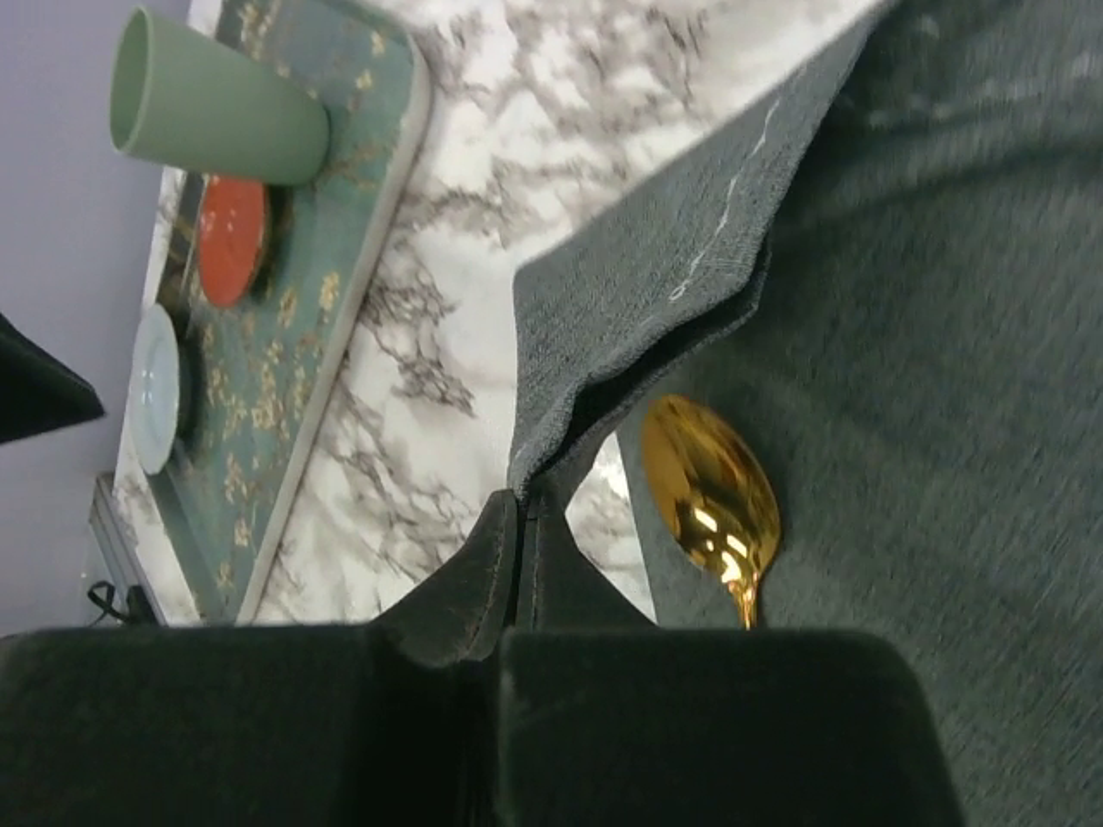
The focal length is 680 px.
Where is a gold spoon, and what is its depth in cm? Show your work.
Location: (710, 486)
Endpoints: (653, 401), (763, 573)
Size in pixels = √((763 − 653)² + (573 − 401)²) = 204 px
Physical size ≈ 6.6 cm
Depth = focal length × physical size / size in pixels = 680 × 6.6 / 204 = 22.0 cm
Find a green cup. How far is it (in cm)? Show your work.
Location: (197, 107)
Endpoints: (198, 171), (237, 54)
Size in pixels = √((237 − 198)² + (171 − 54)²) = 123 px
Physical size ≈ 6.8 cm
Depth = focal length × physical size / size in pixels = 680 × 6.8 / 123 = 37.6 cm
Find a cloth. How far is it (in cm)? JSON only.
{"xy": [909, 383], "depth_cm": 19.5}
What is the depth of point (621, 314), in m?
0.17
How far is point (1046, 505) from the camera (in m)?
0.17
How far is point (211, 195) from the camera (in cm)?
50.4
